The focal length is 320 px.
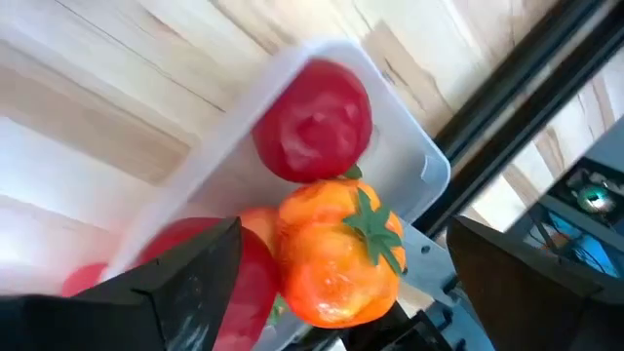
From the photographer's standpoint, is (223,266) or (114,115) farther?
(114,115)

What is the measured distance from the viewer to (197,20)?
0.167 m

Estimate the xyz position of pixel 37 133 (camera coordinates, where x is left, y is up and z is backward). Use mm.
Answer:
(147, 23, -166)

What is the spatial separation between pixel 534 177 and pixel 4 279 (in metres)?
0.468

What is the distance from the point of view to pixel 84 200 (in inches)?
7.52

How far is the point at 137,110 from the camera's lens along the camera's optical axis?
7.01 inches

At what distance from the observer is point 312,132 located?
0.488 feet

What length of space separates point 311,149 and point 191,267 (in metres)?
0.091

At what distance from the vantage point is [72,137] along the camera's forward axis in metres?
0.173

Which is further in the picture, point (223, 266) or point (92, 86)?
point (92, 86)

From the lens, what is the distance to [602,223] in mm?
1415

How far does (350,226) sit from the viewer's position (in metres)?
0.146

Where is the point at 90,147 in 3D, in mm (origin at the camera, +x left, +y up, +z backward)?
(128, 17, -178)

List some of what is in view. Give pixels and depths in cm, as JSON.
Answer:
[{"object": "orange pepper", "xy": [336, 257], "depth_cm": 14.0}]

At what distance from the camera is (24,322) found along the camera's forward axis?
0.118 feet

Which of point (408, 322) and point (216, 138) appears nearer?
point (216, 138)

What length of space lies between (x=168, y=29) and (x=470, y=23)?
20.3 cm
